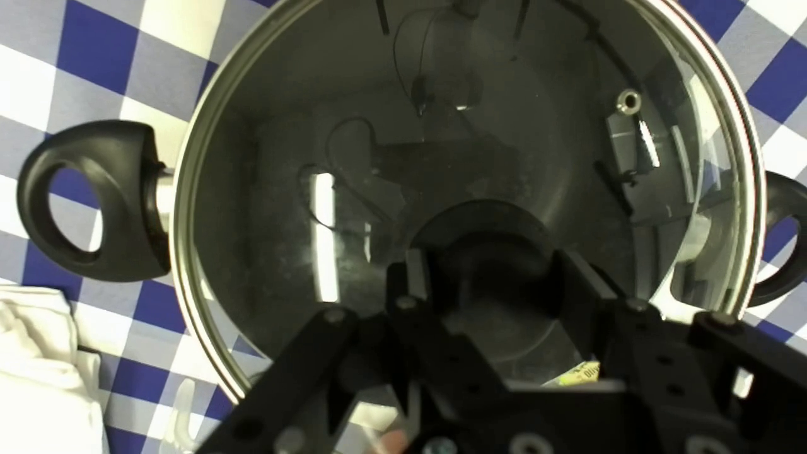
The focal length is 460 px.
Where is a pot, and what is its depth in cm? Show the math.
Pixel: (407, 123)
Opposite edges: (31, 239), (751, 118)
Apparent span = √((751 - 31)² + (239 - 118)²) = 730 px
True span ≈ 30.9 cm
Distance from the camera = focal length × true span / apparent span = 460 × 30.9 / 730 = 19.5 cm
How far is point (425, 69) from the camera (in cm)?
18.1
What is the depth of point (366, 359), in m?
0.12
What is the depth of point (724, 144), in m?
0.19
